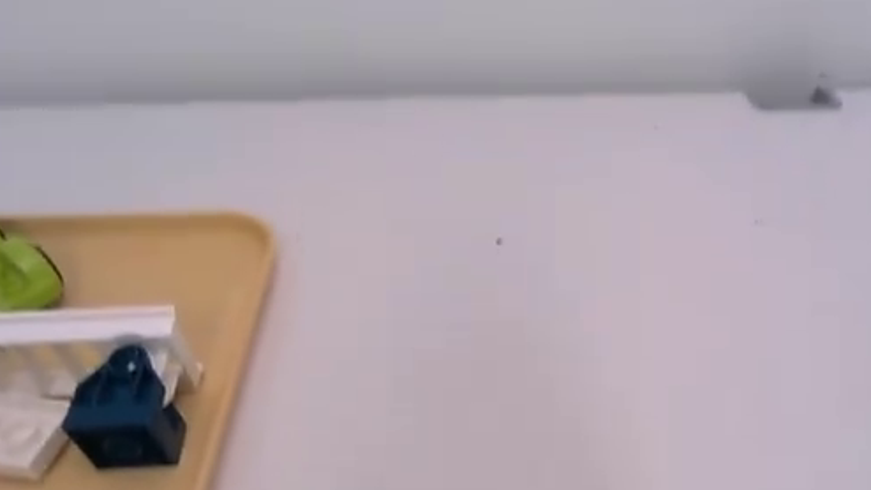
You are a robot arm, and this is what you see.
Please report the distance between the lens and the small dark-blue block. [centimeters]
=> 25.0
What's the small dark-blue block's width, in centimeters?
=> 3.5
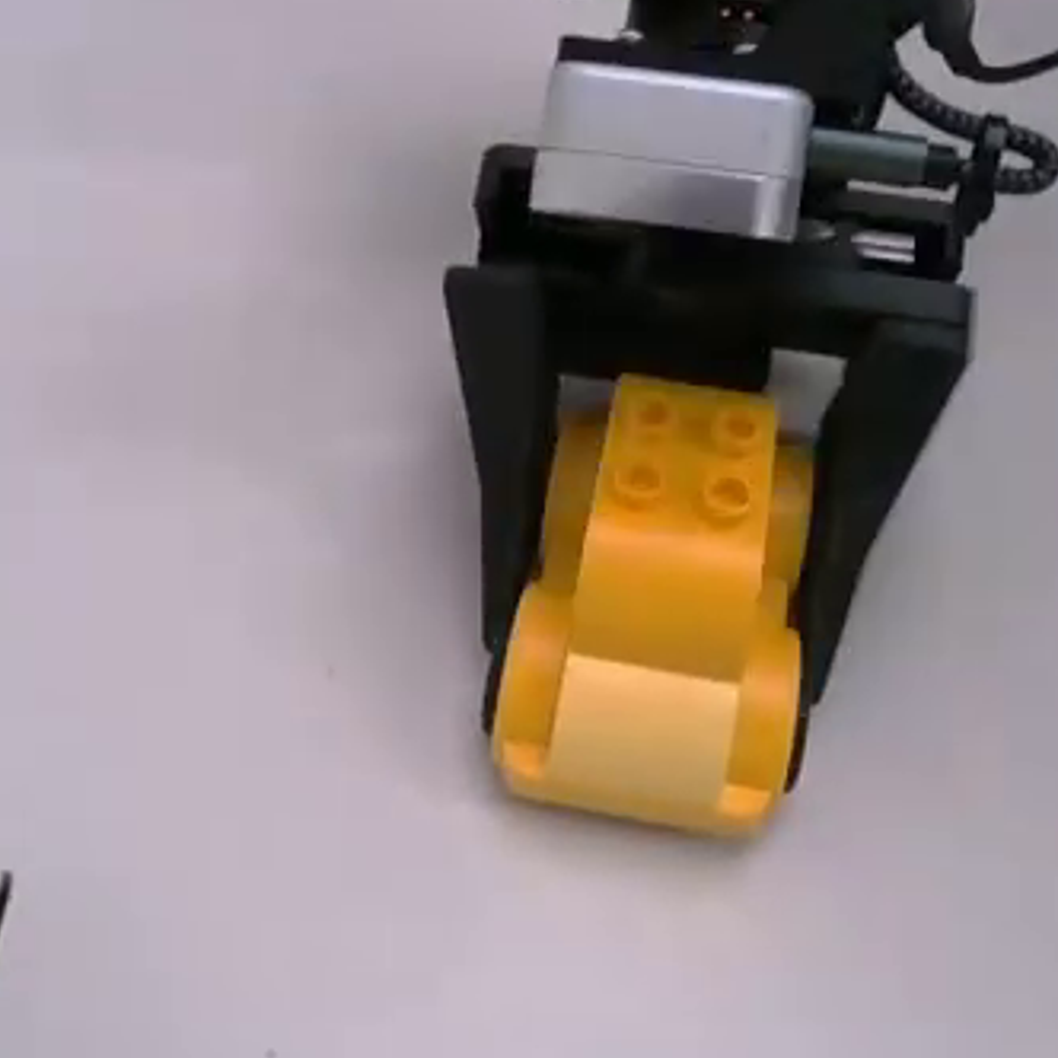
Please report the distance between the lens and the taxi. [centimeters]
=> 23.0
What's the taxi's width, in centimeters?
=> 5.0
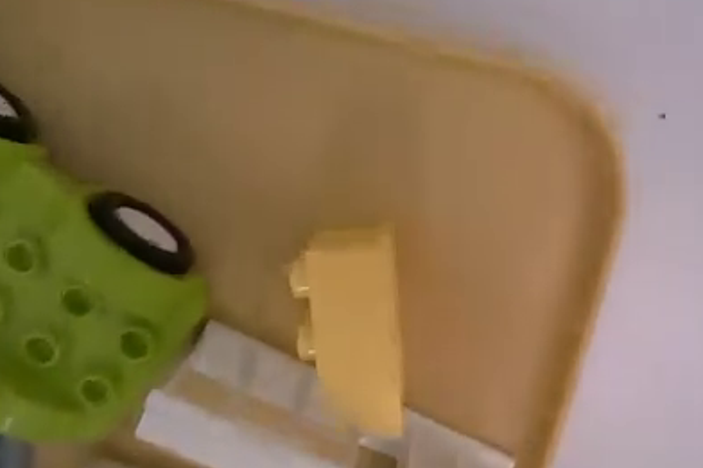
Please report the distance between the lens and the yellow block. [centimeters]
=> 17.2
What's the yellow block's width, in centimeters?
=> 2.6
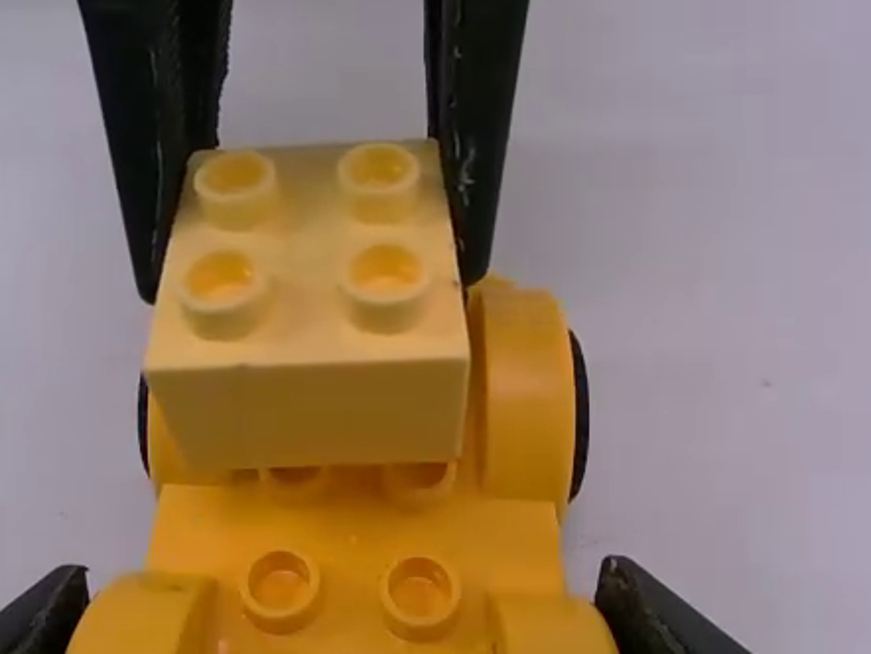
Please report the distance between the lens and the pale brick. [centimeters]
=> 8.6
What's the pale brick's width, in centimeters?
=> 3.4
